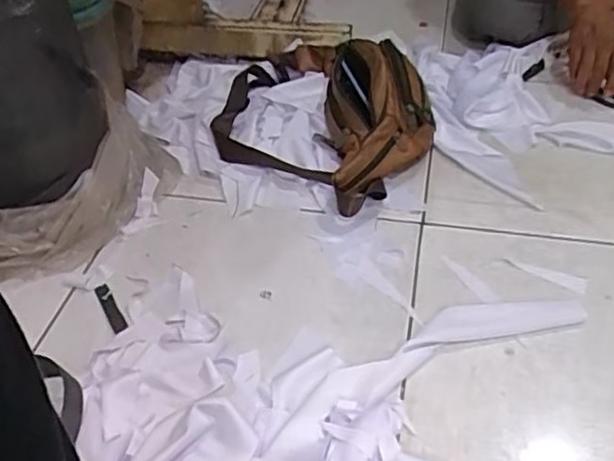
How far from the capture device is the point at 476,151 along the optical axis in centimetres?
92.2

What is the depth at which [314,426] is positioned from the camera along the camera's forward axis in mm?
602

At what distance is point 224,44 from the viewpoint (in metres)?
1.189

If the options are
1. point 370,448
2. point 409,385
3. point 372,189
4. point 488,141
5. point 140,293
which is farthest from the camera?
point 488,141

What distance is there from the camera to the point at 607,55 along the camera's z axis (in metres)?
0.953

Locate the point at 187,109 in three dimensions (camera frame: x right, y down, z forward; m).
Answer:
(-0.191, -0.193, 1.020)

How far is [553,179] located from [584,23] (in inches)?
10.18

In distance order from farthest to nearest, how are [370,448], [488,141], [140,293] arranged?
[488,141] > [140,293] > [370,448]

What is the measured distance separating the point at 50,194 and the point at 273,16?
760mm

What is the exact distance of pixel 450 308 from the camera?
0.711 meters

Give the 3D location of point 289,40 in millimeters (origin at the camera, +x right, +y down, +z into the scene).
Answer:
(-30, -329, 1105)

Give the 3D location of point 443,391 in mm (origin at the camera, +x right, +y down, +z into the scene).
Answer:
(135, 159, 639)

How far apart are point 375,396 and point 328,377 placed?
0.051m

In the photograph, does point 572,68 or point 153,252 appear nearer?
point 153,252

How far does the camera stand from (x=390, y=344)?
68.9 centimetres

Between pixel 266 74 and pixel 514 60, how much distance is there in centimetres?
39.9

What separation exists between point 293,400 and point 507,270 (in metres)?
0.307

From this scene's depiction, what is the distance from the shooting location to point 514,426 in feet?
2.025

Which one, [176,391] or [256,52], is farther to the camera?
[256,52]

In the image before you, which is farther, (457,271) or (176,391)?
(457,271)

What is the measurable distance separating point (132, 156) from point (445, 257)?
0.455 metres

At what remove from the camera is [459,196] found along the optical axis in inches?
34.15

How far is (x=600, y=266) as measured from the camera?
75.0 cm
